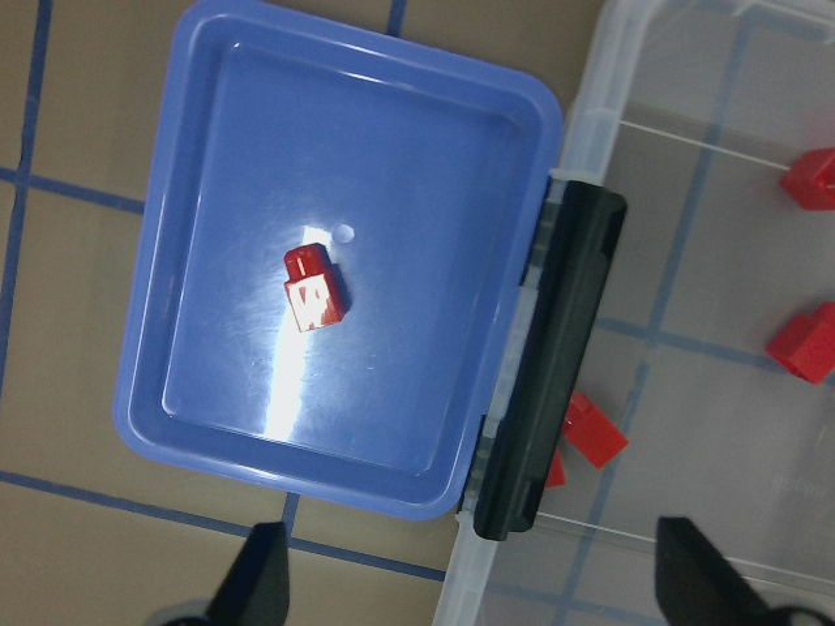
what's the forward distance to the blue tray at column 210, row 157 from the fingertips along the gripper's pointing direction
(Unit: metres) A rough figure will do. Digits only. 0.29
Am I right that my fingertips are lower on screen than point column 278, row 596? no
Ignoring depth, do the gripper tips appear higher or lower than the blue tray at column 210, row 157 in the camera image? lower
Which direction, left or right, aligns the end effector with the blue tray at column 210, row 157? left
